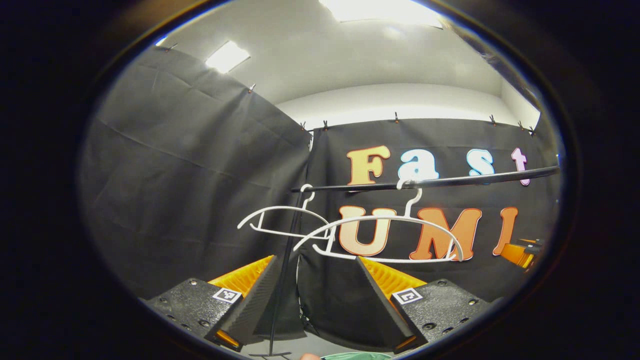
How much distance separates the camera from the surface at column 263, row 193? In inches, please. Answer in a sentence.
From the viewpoint of this photo, the surface at column 263, row 193 is 33.4 inches away.

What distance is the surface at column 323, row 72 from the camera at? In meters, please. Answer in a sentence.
The camera is separated from the surface at column 323, row 72 by 2.021 meters.

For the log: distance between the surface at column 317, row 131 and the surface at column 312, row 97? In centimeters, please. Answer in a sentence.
From the surface at column 317, row 131 to the surface at column 312, row 97 it is 195.9 centimeters.

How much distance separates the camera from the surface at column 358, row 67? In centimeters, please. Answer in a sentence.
From where the picture was taken, the surface at column 358, row 67 is about 181.8 centimeters away.

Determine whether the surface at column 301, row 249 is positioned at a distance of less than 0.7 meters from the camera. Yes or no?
no

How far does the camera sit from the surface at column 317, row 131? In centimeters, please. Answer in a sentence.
The surface at column 317, row 131 sits 130.7 centimeters from the camera.

